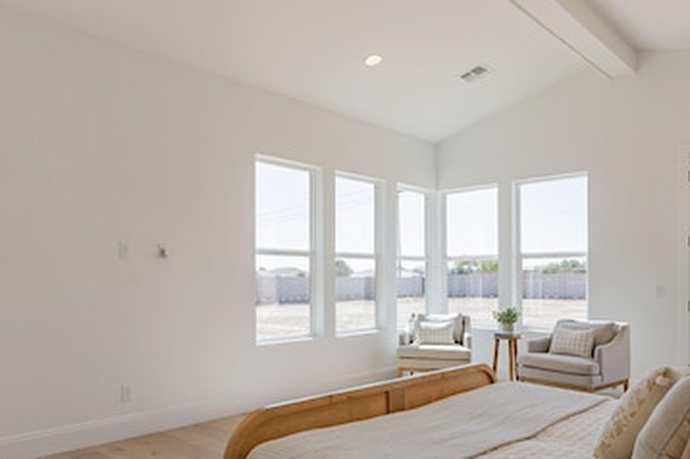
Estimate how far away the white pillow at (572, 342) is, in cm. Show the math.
Opposite edges: (550, 341), (594, 341)
Actual span: about 38.1 cm
Span in pixels = 594 - 550 = 44 px
Focal length: about 580 px
Depth = focal length * actual span / span in pixels = 580 * 38.1 / 44 = 502.2 cm
